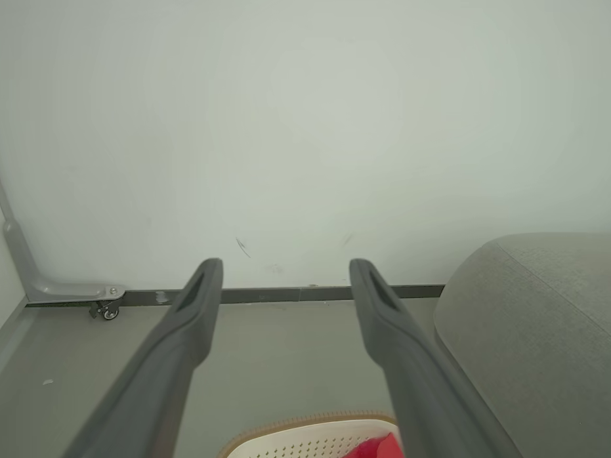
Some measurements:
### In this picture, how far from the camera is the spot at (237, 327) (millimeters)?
Somewhere near 790 mm.

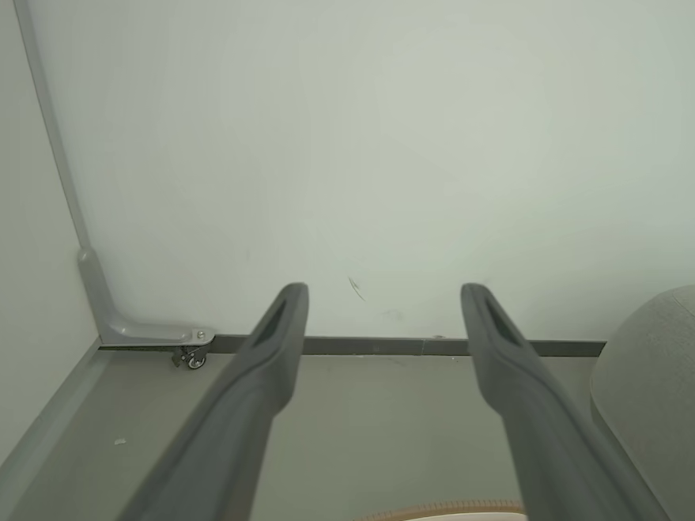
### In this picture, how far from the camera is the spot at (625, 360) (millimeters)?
Somewhere near 549 mm.

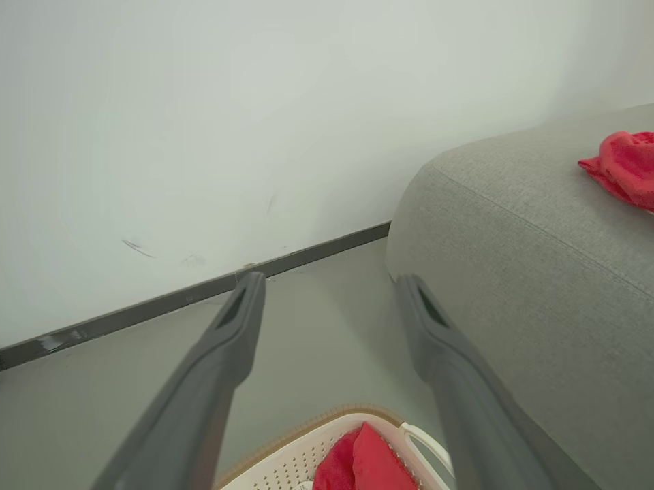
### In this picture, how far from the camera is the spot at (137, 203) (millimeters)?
Somewhere near 586 mm.

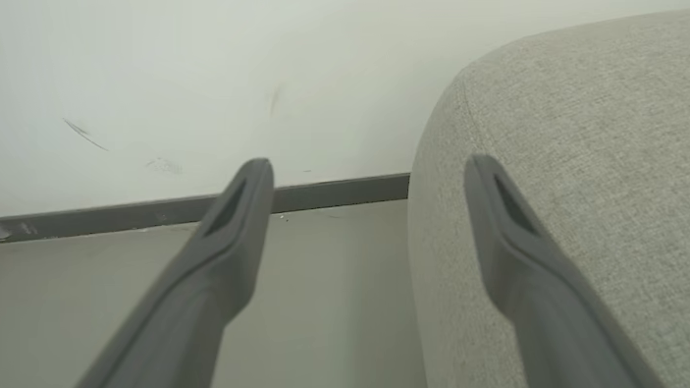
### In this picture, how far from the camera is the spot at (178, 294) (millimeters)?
Somewhere near 77 mm.

